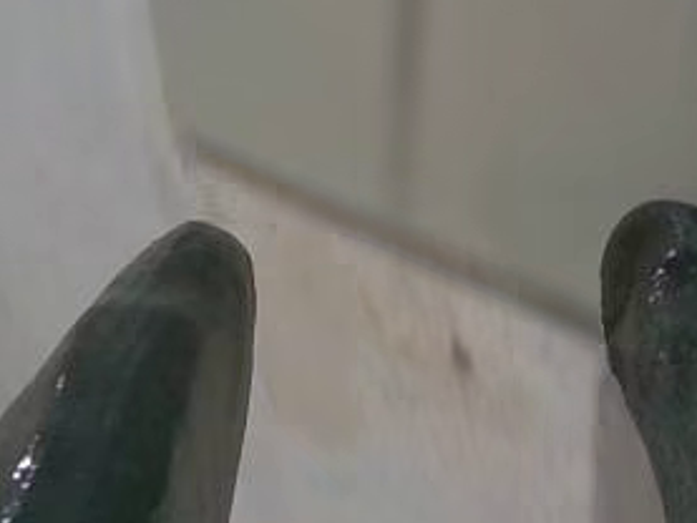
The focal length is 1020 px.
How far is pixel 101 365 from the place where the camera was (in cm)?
7.0

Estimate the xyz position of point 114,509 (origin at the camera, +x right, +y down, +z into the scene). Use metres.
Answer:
(-0.014, 0.015, 0.061)

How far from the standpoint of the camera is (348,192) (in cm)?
14.5

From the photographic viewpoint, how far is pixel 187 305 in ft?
0.258

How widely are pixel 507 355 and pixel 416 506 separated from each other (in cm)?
4.4

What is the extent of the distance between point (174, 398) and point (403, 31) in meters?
0.066

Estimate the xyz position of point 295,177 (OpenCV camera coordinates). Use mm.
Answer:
(-8, -13, 158)

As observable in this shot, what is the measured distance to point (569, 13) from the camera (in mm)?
97

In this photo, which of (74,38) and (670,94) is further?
(74,38)

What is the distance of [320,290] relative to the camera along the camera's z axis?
16.4 centimetres

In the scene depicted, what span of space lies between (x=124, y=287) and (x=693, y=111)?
50mm

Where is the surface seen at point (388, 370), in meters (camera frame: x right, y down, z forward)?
(0.006, 0.016, 0.155)

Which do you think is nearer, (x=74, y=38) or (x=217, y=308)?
(x=217, y=308)

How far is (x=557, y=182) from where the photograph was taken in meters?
0.105

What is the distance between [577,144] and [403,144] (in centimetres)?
3.2

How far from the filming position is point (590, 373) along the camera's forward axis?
112 mm

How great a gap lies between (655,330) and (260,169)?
0.089 meters

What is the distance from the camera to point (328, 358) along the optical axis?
6.73 inches

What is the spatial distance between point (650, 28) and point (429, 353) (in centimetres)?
6.5

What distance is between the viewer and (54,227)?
299 millimetres
